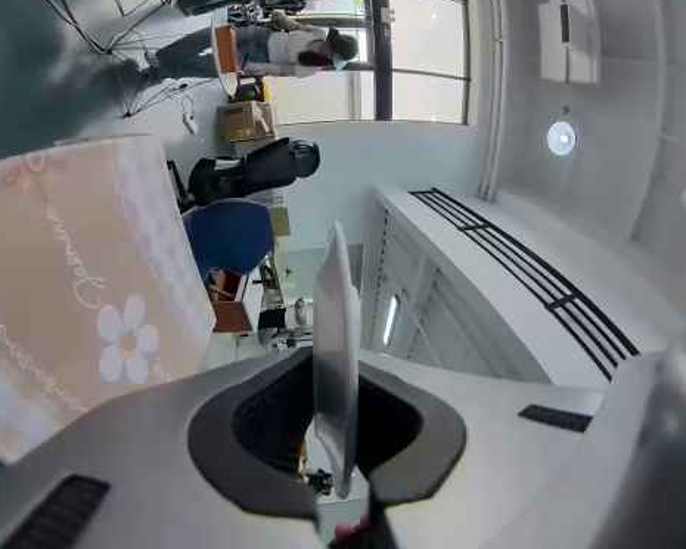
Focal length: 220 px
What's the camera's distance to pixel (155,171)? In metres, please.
0.363m
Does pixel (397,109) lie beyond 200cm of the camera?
Yes
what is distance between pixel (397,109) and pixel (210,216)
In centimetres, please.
375.6cm
